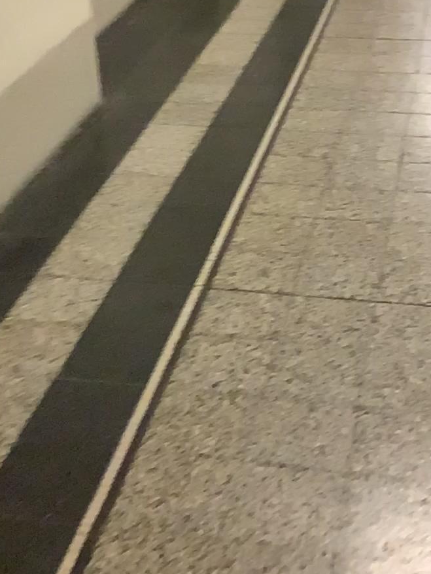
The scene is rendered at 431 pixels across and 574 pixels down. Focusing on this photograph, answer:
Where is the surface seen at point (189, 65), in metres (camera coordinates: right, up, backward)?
(-0.10, 0.85, -3.96)

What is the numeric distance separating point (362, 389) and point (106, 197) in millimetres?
1111

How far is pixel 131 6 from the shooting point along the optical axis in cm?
476

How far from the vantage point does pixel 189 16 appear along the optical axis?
179 inches

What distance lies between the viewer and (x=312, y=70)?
383cm

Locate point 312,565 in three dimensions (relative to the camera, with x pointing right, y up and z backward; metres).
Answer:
(0.16, -0.46, -1.74)

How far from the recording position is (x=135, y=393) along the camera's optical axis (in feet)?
7.16

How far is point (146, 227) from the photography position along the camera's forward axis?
2802 millimetres

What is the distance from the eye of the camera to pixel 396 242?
8.80 ft

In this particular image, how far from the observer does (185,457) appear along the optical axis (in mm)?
2003

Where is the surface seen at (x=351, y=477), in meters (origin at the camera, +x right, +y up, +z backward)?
(0.25, -0.35, -1.93)

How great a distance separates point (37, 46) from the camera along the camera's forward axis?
10.4 feet

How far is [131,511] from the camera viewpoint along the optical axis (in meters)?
1.89
